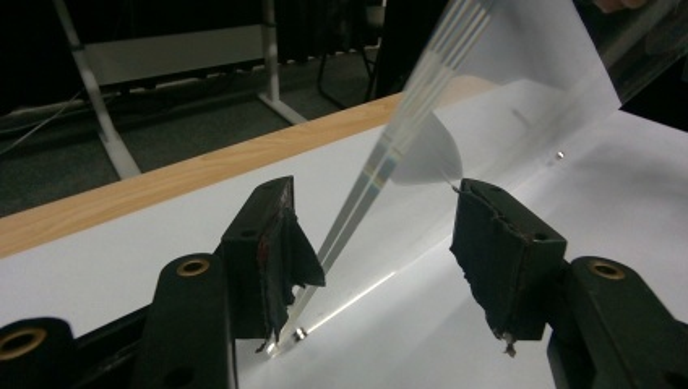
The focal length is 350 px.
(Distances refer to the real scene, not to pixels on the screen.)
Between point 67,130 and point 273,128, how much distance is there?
87.8 cm

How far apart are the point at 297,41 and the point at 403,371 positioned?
2.40 metres

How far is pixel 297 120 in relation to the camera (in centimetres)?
169.4

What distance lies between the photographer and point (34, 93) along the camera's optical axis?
4.984ft

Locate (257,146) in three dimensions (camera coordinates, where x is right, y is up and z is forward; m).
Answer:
(-0.092, 0.051, 0.374)

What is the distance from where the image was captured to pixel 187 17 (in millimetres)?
1644

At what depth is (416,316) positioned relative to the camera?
0.20m

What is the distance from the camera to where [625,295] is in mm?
62

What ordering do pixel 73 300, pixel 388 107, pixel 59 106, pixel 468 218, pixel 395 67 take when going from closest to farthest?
1. pixel 468 218
2. pixel 73 300
3. pixel 388 107
4. pixel 395 67
5. pixel 59 106

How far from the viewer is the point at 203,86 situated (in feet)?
6.41

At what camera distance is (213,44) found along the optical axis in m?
1.59

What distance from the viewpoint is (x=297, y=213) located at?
26.8 cm

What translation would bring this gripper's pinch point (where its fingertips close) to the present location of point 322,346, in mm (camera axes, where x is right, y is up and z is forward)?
(-22, -78, 75)

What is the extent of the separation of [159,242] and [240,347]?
0.330 feet

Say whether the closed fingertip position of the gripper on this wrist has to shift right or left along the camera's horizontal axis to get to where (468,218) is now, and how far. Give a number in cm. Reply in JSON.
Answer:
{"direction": "right", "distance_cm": 2.4}

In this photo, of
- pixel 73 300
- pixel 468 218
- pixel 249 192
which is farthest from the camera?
pixel 249 192

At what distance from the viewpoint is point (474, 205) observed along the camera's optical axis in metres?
0.09

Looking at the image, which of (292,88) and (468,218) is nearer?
(468,218)

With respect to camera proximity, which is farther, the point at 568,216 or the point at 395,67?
the point at 395,67

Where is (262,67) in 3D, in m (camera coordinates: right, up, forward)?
(-0.523, 0.814, 2.239)

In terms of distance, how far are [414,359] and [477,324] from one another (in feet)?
0.15

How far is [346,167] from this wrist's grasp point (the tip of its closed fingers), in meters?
0.21

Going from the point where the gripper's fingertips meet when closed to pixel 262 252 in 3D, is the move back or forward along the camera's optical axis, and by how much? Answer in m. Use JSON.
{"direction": "back", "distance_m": 0.037}

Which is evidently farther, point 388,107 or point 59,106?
point 59,106

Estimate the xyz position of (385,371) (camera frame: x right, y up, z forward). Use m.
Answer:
(0.021, -0.090, 0.177)

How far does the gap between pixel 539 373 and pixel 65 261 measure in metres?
0.28

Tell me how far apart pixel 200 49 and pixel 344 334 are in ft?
5.51
